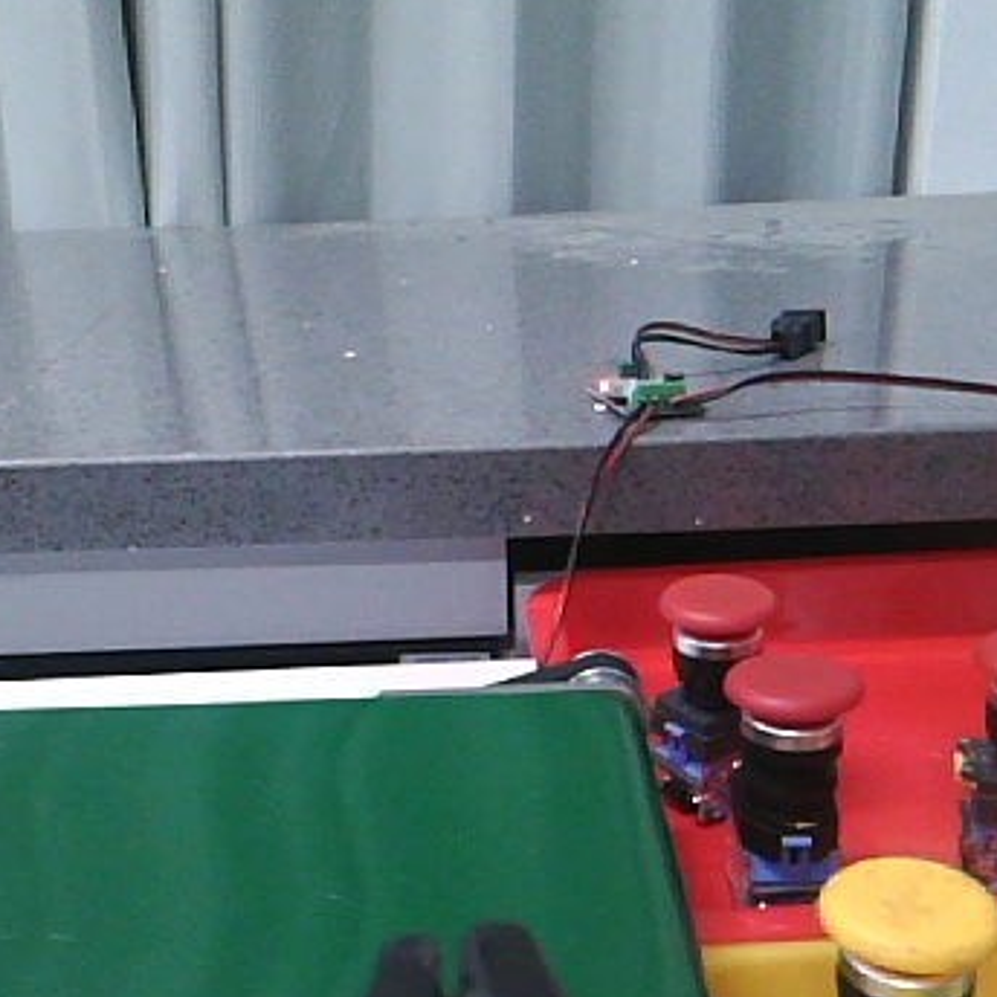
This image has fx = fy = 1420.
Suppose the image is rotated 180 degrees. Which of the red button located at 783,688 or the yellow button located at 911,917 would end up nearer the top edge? The yellow button
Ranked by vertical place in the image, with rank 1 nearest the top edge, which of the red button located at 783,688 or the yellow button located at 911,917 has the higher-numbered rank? The yellow button
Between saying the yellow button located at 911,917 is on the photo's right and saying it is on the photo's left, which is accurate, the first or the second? The first
